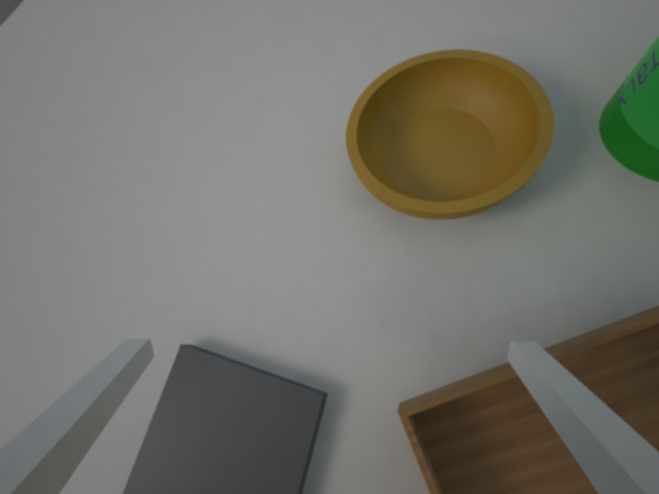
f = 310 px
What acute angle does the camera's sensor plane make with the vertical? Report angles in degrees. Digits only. 66
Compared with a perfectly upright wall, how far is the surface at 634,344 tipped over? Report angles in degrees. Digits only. 90
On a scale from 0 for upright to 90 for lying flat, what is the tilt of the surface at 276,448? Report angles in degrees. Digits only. 90
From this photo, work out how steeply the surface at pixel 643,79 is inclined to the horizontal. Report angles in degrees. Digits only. 90
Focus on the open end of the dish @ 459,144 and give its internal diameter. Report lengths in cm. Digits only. 7.1
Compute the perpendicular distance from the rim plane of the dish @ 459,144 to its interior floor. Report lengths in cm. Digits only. 1.9
